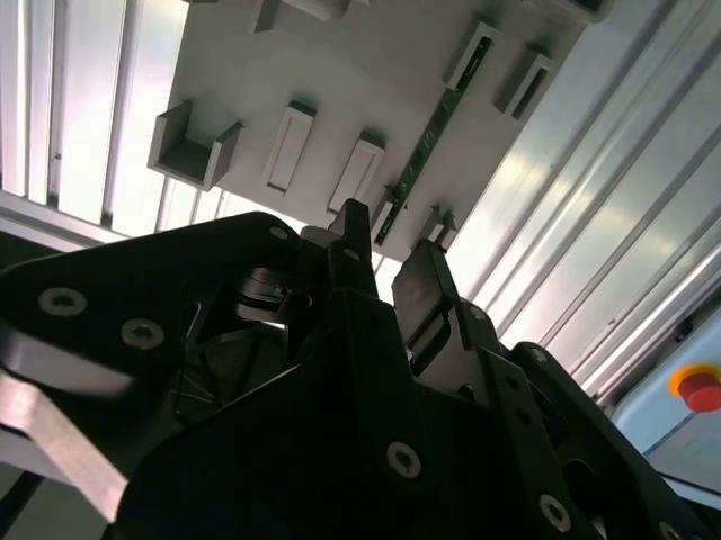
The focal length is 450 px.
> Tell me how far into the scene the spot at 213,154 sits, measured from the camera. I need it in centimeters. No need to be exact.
25 cm.
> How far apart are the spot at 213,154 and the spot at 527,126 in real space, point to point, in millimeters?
193 mm.
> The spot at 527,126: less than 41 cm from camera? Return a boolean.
True
